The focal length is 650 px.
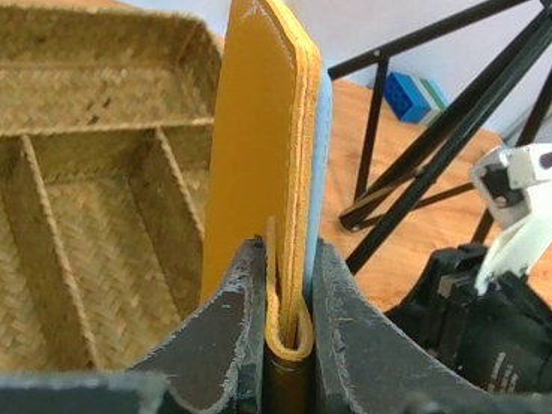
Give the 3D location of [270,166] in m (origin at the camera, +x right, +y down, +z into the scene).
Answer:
(-0.001, -0.008, 0.133)

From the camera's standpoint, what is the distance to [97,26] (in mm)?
487

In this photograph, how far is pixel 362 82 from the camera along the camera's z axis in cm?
86.0

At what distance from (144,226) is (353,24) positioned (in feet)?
1.488

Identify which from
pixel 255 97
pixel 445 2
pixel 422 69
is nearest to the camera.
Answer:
pixel 255 97

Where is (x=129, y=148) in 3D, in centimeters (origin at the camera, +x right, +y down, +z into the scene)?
(-10.3, -4.1, 45.8)

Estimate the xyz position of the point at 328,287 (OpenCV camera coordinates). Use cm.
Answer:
(0.9, 1.4, 11.2)

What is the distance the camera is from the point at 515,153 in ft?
1.061

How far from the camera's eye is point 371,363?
3.22 inches

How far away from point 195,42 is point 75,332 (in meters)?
0.273

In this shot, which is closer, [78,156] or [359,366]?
[359,366]

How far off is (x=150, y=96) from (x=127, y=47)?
0.043 meters

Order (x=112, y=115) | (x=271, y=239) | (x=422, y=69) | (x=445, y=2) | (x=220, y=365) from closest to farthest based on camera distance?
(x=220, y=365) < (x=271, y=239) < (x=112, y=115) < (x=445, y=2) < (x=422, y=69)

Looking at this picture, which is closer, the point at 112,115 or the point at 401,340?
the point at 401,340

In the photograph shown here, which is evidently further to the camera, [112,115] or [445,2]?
[445,2]

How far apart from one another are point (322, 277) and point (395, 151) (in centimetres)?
69.0

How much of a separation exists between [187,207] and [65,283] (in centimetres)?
9.7

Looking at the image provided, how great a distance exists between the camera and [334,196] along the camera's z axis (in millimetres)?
653

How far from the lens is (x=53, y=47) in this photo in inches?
18.97

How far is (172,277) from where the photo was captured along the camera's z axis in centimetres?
43.7

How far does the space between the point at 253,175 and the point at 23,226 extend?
29.1cm

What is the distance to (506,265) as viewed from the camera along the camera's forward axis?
1.089ft

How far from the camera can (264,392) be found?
10.3cm
